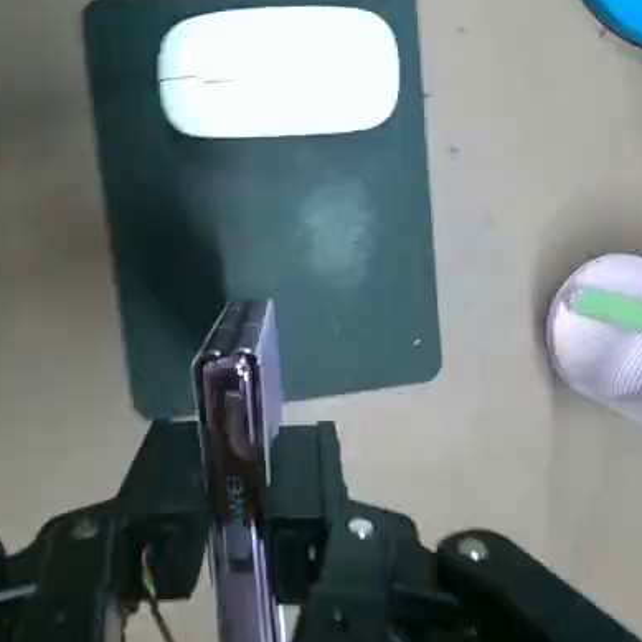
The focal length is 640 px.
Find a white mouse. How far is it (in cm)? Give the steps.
Position in the image: (276, 70)
Opposite edges: (157, 76), (399, 67)
Size in the image = sqrt((399 - 157)**2 + (76 - 67)**2) = 242 px
Real size ~ 11.4 cm
Depth = focal length * real size / size in the image = 640 * 11.4 / 242 = 30.1 cm
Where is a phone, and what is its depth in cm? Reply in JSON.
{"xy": [241, 382], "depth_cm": 12.0}
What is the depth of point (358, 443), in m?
0.344
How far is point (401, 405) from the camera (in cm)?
34.5
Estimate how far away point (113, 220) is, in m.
0.312
